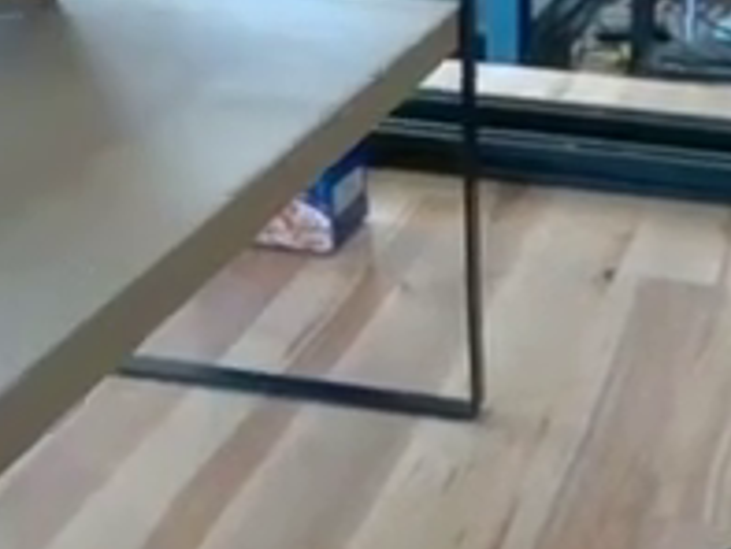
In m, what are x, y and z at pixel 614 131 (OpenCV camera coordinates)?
(0.136, -0.079, 0.661)

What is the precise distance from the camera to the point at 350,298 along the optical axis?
0.53 metres

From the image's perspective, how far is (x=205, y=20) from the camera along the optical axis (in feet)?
1.18

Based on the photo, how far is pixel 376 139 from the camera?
0.65 metres

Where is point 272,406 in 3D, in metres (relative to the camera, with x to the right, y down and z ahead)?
(-0.031, 0.048, 0.455)

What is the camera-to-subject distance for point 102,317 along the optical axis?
0.692ft

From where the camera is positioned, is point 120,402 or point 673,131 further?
point 673,131

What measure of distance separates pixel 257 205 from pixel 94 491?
0.618ft

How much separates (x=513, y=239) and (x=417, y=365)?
0.12m

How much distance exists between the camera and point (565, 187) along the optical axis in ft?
2.05

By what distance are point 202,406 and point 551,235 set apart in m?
0.20

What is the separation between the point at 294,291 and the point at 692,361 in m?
0.17

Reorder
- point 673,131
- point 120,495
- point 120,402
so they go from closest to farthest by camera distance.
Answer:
point 120,495
point 120,402
point 673,131

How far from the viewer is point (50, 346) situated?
0.20 metres

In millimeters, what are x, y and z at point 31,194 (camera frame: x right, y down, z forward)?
(-61, -14, 255)

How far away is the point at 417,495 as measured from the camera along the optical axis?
1.313 feet

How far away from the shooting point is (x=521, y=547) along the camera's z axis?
14.59 inches

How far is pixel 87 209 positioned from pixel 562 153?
409 millimetres

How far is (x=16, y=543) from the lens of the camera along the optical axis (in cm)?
39.6

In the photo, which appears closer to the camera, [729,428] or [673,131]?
[729,428]

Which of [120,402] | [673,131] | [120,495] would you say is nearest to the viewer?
[120,495]

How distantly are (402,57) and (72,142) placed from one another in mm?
94
